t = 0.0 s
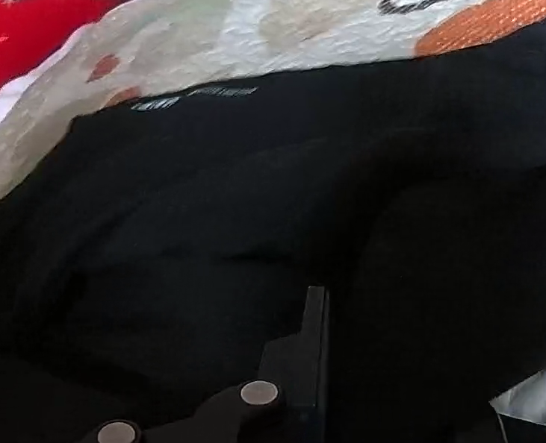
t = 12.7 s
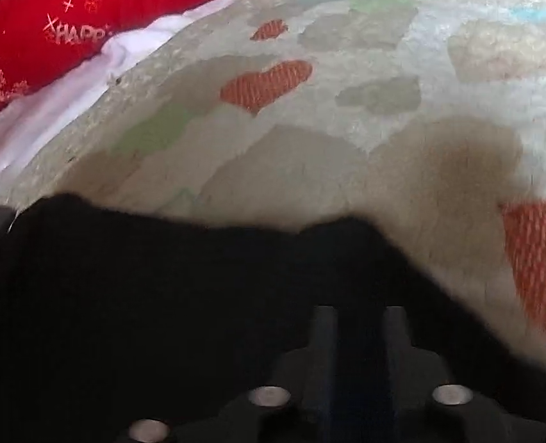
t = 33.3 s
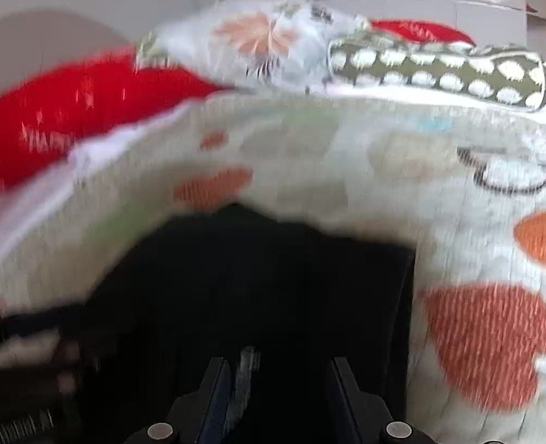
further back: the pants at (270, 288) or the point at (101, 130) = The point at (101, 130)
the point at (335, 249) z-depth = 173 mm
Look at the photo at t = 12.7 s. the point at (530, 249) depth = 159 mm
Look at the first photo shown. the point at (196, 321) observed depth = 183 mm
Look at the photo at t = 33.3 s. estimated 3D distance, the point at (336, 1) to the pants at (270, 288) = 2152 mm
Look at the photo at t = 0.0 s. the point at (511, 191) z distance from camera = 139 mm
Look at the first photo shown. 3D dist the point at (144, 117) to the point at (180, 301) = 200 mm
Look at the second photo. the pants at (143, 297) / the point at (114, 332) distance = 25 mm
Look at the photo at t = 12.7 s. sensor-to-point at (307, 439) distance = 72 mm
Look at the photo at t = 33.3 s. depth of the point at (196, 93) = 726 mm
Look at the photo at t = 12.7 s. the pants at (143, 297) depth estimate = 196 mm
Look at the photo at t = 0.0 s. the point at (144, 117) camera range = 345 mm
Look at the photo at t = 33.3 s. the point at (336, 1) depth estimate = 1724 mm
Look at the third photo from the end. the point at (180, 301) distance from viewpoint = 193 mm
